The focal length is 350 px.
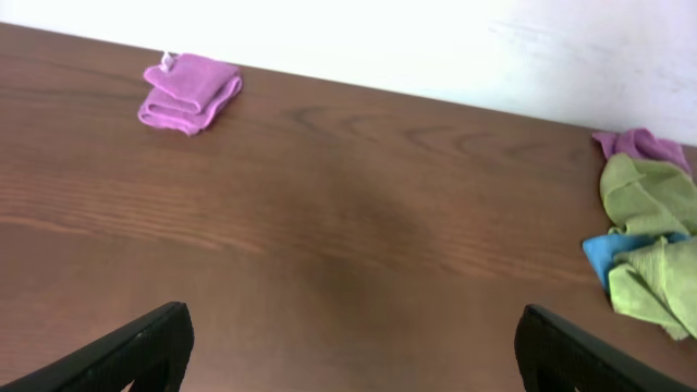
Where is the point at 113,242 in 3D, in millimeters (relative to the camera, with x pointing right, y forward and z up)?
(-297, 438, -58)

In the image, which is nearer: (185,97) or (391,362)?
(391,362)

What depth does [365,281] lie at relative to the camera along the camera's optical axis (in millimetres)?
473

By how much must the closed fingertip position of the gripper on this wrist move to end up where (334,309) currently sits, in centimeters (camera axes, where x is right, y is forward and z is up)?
(-1.9, 35.3, -11.0)

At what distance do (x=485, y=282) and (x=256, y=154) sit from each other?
0.389 metres

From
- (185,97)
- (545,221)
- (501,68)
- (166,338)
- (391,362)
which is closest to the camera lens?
(166,338)

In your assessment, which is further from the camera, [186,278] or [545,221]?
[545,221]

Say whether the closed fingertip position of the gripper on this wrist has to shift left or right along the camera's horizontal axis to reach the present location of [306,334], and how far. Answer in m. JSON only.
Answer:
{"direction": "left", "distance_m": 0.053}

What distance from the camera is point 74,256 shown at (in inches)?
16.57

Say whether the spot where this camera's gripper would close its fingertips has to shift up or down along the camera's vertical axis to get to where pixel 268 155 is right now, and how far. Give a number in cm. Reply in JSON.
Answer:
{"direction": "up", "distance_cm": 9.7}

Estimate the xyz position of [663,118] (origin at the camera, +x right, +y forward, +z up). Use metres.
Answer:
(0.634, 0.709, 0.158)

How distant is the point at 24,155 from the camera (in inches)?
18.64

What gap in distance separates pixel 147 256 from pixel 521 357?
0.456 meters

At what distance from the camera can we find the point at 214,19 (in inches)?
22.84

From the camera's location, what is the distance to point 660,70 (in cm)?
62.5

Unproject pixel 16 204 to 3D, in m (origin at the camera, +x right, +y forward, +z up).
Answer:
(-0.419, 0.439, -0.010)

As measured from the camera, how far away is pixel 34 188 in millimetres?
453

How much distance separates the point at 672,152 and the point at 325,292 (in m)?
0.716

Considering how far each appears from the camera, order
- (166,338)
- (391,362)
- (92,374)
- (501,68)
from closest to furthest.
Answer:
(92,374), (166,338), (391,362), (501,68)

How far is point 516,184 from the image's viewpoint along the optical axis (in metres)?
0.611

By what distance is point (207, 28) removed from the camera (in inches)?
23.38

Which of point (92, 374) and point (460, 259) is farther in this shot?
point (460, 259)

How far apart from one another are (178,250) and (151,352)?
411 millimetres

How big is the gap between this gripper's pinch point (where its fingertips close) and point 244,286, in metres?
0.379

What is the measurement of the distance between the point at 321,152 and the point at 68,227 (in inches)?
13.81

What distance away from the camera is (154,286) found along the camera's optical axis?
421 mm

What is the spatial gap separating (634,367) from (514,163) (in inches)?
24.80
